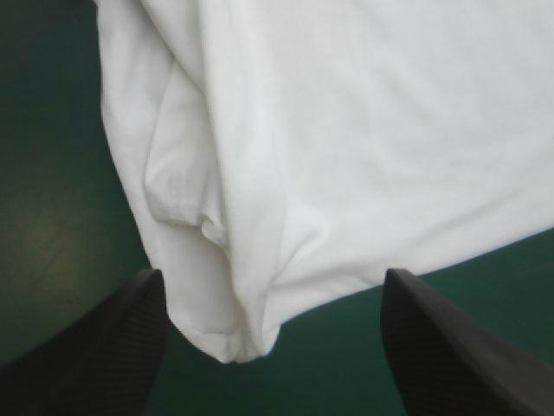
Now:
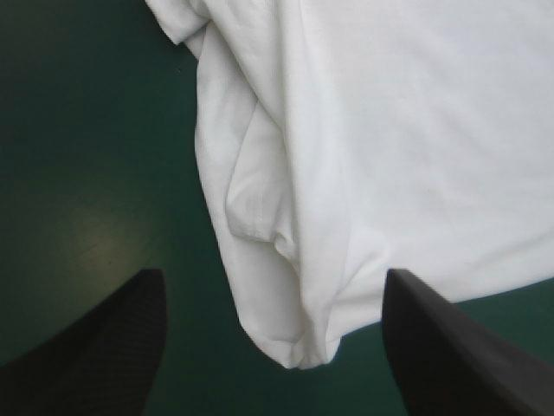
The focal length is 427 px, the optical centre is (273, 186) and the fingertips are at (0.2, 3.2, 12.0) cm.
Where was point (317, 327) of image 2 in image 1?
[252, 317]
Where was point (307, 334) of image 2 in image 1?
[242, 325]
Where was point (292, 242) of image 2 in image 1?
[220, 225]
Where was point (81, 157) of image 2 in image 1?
out of view
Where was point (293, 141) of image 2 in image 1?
[216, 108]
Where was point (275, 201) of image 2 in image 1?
[201, 179]
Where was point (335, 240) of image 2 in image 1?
[268, 221]
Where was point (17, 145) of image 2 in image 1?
out of view
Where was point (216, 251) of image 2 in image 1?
[137, 239]
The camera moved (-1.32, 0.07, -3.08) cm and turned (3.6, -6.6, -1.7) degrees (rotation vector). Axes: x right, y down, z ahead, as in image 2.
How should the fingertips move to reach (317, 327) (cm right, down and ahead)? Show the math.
Same point in image 1: (252, 317)
Lens distortion: small
Without the rotation = (252, 317) rotated by (-3.6, 6.6, 1.7) degrees = (297, 347)
Disparity in x = 297 - 317 = -20 px
Pixels from centre = 297 - 273 = 24 px
Depth = (focal length · move right - pixels from centre · move ahead) / disparity = (427 · (-1.32) - 24 · (-3.08)) / (-20) = (-563.64 - (-73.92)) / (-20) = -489.72 / (-20) = 24.5 cm
Right of the camera = (x - centre x) · depth / focal length = (317 - 273) · 24.5 / 427 = 2.5 cm
Down from the camera = (y - centre y) · depth / focal length = (327 - 186) · 24.5 / 427 = 8.1 cm
From the fingertips = (right, down, depth) - fingertips = (2.5, 8.1, 24.5) - (0.2, 3.2, 12.0) = (2.3, 4.9, 12.5) cm
Between the fingers? no
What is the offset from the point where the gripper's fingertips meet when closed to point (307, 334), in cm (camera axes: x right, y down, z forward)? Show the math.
Same point in image 1: (242, 325)
Lens distortion: small
Without the rotation = (242, 325) rotated by (-3.6, 6.6, 1.7) degrees = (287, 355)
Disparity in y = 355 - 334 = 21 px
Pixels from centre = 355 - 186 = 169 px
Depth = (focal length · move down - pixels from centre · move ahead) / disparity = (427 · 0.07 - 169 · (-3.08)) / 21 = (29.89 - (-520.52)) / 21 = 550.41 / 21 = 26.2 cm
Right of the camera = (x - centre x) · depth / focal length = (307 - 273) · 26.2 / 427 = 2.1 cm
Down from the camera = (y - centre y) · depth / focal length = (334 - 186) · 26.2 / 427 = 9.1 cm
From the fingertips = (right, down, depth) - fingertips = (2.1, 9.1, 26.2) - (0.2, 3.2, 12.0) = (1.9, 5.9, 14.2) cm
Between the fingers? no
